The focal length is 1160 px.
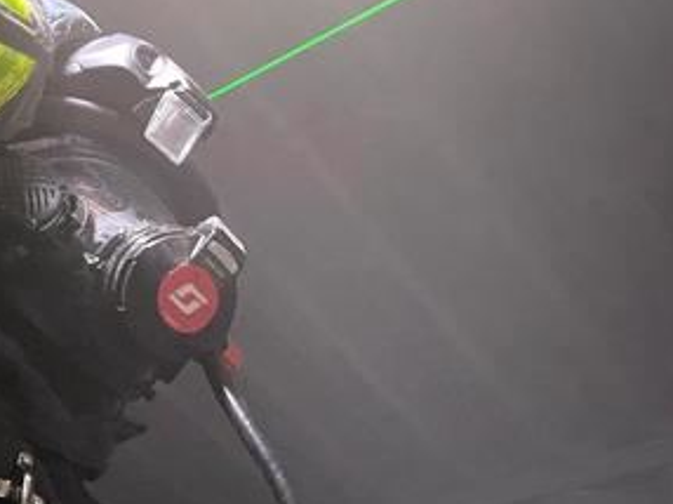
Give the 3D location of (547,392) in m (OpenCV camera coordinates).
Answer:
(0.53, 0.35, 2.91)

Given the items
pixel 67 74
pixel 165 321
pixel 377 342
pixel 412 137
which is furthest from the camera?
pixel 377 342

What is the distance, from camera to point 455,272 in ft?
8.68

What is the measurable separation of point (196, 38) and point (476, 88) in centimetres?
55

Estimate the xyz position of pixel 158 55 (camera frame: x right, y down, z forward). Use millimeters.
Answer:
(-235, -259, 1577)

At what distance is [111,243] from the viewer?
1307mm

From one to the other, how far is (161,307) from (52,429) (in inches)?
6.8

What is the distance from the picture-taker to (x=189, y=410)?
3030 mm

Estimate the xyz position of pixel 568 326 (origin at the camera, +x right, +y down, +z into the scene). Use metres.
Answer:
(0.55, 0.18, 2.73)

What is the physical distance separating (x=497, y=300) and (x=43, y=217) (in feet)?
5.21

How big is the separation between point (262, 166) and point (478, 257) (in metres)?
0.53

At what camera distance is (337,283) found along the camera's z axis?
8.91ft

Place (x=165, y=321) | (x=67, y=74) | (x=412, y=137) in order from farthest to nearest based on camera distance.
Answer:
(x=412, y=137) → (x=67, y=74) → (x=165, y=321)

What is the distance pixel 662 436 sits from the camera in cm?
293

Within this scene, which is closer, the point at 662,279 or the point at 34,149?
the point at 34,149

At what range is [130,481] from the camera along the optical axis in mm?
3273

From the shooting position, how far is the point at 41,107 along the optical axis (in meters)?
1.49

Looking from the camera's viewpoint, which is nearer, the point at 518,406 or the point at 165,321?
the point at 165,321

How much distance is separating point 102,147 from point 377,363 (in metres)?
1.52

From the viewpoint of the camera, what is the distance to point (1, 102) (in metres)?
1.17

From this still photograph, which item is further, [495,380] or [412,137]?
[495,380]

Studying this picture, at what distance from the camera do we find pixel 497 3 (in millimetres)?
2151

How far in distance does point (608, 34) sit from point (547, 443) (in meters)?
1.26
